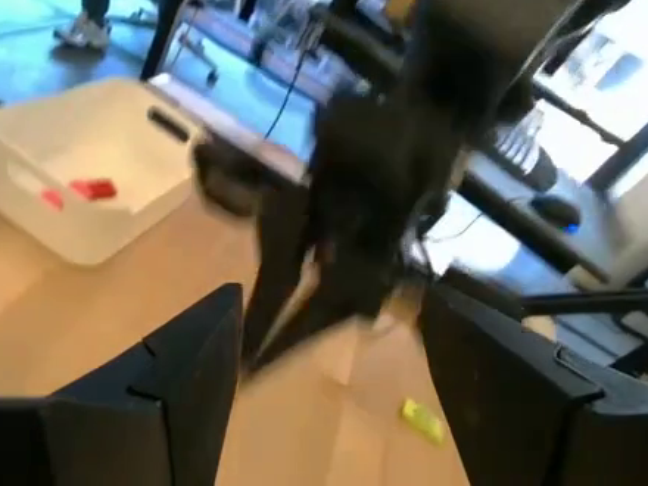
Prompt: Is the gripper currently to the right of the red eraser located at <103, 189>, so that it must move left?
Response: Yes.

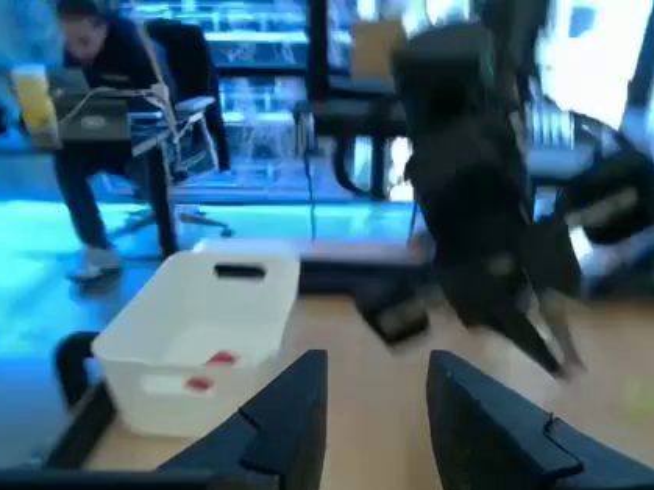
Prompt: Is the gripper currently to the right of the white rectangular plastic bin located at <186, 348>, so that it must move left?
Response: Yes.

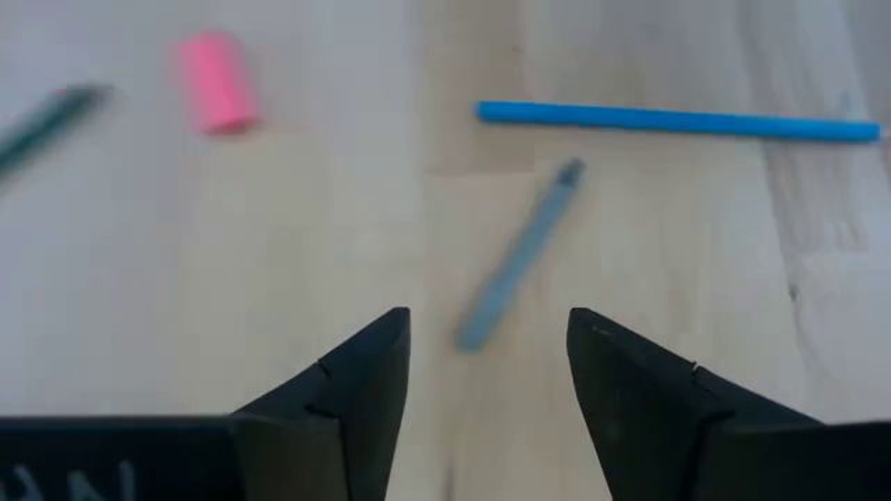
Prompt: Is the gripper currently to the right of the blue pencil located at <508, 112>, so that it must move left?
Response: No.

